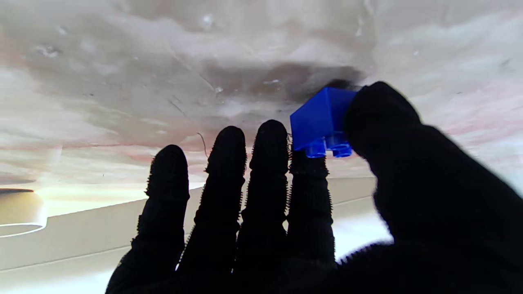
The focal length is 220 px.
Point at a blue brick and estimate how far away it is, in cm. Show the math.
Location: (320, 125)
Endpoints: (319, 157), (325, 87)
Size in the image = sqrt((325 - 319)**2 + (157 - 87)**2) = 70 px
Physical size ~ 3.5 cm
Distance = focal length * physical size / size in the image = 220 * 3.5 / 70 = 11.0 cm
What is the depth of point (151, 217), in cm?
11.2
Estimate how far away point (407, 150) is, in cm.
6.2
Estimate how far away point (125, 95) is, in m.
0.11
